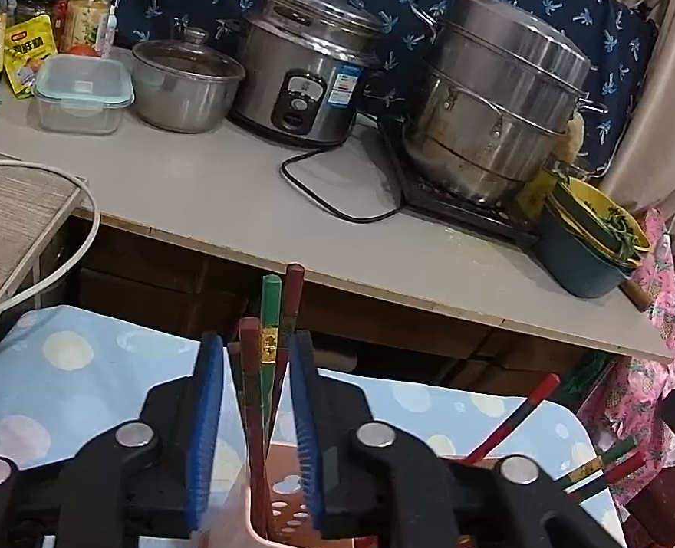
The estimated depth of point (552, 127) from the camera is 70.5 centimetres.
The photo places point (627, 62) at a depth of 92.1 centimetres.
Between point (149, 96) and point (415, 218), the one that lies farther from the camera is point (415, 218).
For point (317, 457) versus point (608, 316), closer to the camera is point (317, 457).
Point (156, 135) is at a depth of 65.2 centimetres.
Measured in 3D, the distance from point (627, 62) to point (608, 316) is 63.6 centimetres.
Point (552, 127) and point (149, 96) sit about 65.4 centimetres from each other.
